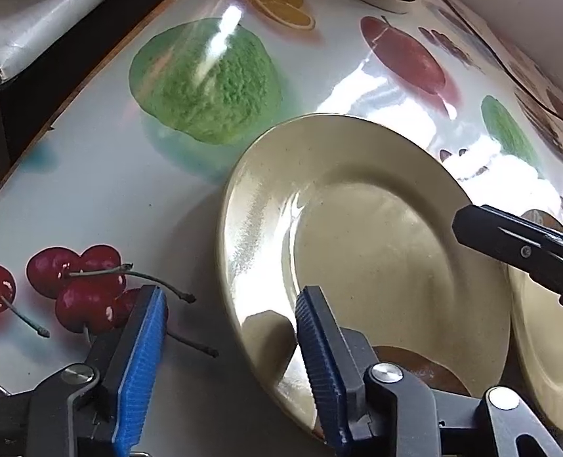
Depth comparison between the spot at pixel (264, 355) and the spot at pixel (98, 165): which is farther?
The spot at pixel (98, 165)
Could you estimate how far the spot at pixel (207, 182) is from the camera?
156 millimetres
Where along the depth axis is the spot at pixel (552, 170), counting from the camera?
334 millimetres
Say the depth of the spot at pixel (415, 303).
166 millimetres
I need to know: is the spot at pixel (252, 156) nearer the camera than the spot at pixel (53, 282) is? Yes or no?
No
